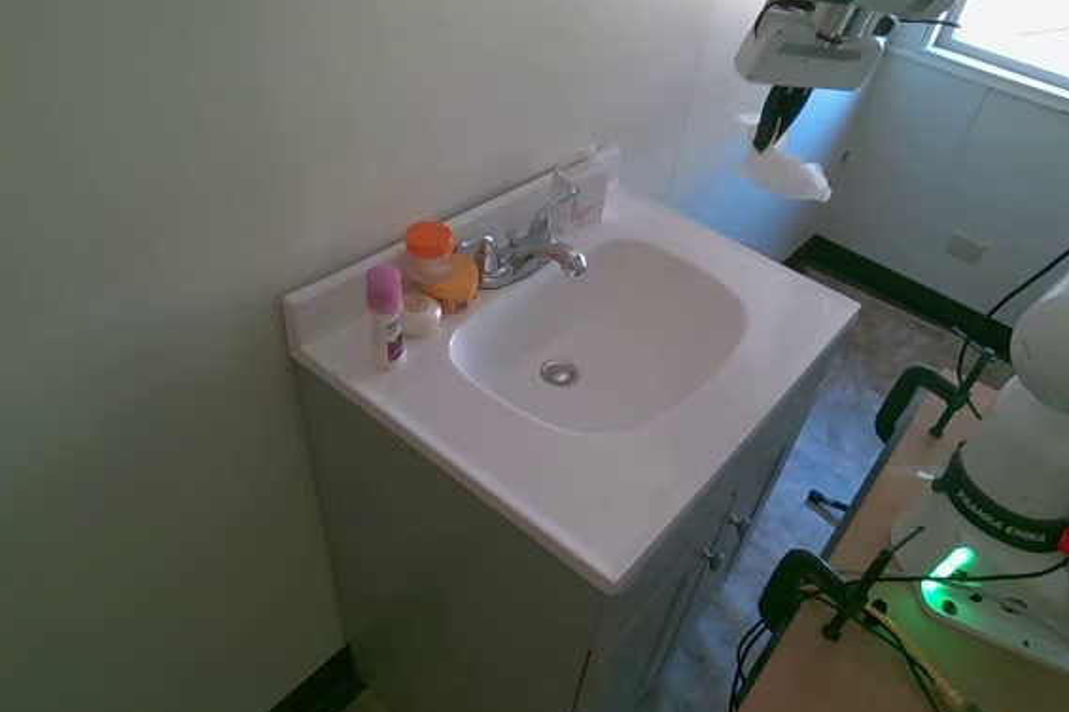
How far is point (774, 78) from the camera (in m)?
0.914
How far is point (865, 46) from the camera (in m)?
0.924
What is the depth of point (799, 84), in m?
0.939
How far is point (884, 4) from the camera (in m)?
0.761
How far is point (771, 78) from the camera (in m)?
0.911
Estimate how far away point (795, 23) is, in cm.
86.4
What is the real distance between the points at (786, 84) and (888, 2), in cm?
18.9
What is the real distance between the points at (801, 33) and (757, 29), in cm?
5.4
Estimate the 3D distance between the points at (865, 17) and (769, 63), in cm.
11.6
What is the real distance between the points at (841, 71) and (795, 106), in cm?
6.7
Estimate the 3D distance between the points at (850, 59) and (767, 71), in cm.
12.6
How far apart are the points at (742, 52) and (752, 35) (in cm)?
2.1
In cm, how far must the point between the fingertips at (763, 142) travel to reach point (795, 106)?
6.4
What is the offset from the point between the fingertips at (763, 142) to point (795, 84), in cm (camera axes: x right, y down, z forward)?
2.3, -5.1, -7.3
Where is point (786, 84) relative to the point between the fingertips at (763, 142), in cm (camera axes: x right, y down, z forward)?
1.0, -4.9, -8.1
